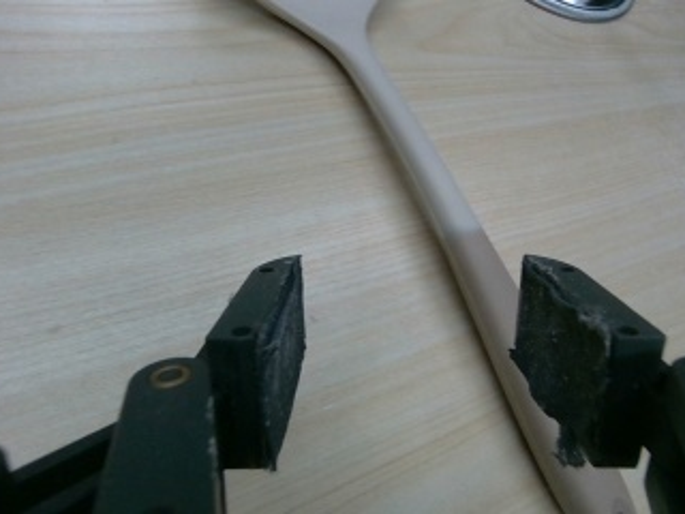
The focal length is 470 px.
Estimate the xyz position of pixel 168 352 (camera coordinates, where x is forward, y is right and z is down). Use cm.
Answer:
(13.9, -5.1, 2.8)

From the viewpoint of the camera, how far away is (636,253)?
20.8 cm

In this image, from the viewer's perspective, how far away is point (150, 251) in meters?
0.150

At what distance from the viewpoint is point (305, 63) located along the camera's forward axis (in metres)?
0.200

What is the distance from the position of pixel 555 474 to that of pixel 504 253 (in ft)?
0.271

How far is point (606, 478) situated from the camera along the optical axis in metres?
0.139

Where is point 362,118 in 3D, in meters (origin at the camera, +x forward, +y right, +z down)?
(0.196, 0.009, -0.058)

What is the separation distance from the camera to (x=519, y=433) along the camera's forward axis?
157 mm

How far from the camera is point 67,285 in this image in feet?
0.458

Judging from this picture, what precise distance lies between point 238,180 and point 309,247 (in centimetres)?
3.5

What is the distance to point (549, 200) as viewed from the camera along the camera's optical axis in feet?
0.675

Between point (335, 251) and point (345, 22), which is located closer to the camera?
point (335, 251)

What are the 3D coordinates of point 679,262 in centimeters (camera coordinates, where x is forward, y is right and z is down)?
(21.4, 16.4, 0.3)

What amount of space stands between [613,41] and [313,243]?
0.246 metres

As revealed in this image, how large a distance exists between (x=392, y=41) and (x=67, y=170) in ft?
0.489

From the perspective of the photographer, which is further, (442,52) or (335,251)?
(442,52)

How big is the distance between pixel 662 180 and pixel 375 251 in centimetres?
17.5

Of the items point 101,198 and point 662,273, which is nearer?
point 101,198

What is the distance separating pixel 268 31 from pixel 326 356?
0.141 meters

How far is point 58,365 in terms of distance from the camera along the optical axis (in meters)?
0.131

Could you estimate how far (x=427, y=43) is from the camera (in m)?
0.225
